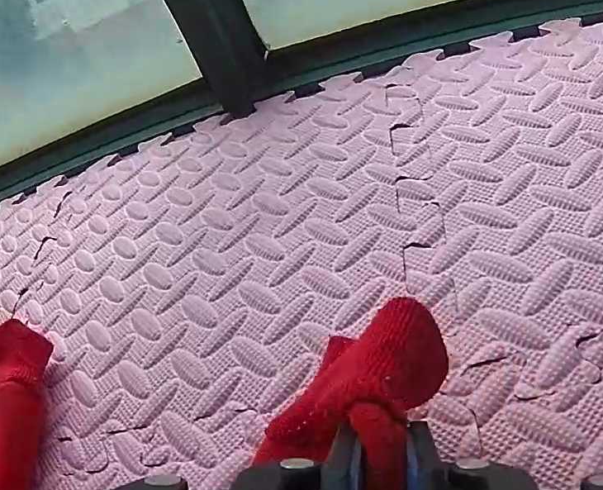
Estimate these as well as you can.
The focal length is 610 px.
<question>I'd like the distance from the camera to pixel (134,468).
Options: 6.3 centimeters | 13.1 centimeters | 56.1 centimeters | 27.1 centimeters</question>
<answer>27.1 centimeters</answer>
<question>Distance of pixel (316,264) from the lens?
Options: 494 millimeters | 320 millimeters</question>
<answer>320 millimeters</answer>
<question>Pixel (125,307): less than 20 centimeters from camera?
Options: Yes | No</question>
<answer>No</answer>
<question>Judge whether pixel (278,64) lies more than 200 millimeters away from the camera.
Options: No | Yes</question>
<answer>Yes</answer>
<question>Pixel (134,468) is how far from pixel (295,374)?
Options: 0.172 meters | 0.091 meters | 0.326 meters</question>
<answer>0.091 meters</answer>
